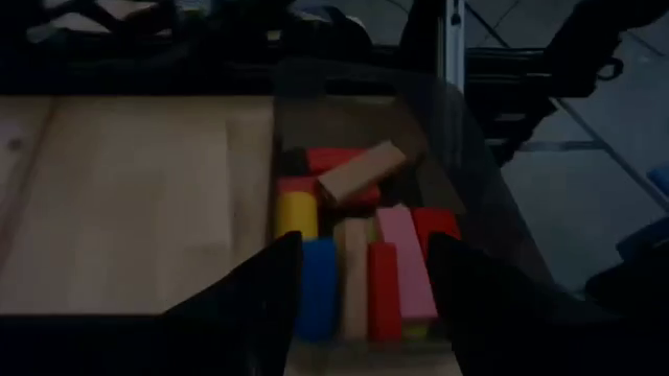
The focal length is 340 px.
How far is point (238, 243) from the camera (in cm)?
23.5
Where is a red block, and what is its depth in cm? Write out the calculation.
Pixel: (384, 323)
Edges: (385, 243), (385, 341)
Span in pixels = 341 − 243 = 98 px
Real span ≈ 5.1 cm
Depth = focal length × real span / span in pixels = 340 × 5.1 / 98 = 17.7 cm
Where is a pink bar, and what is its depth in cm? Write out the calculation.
Pixel: (395, 224)
Edges: (391, 207), (421, 320)
Span in pixels = √((421 − 391)² + (320 − 207)²) = 117 px
Real span ≈ 6.9 cm
Depth = focal length × real span / span in pixels = 340 × 6.9 / 117 = 20.1 cm
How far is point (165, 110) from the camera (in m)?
0.309
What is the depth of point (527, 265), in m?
0.183
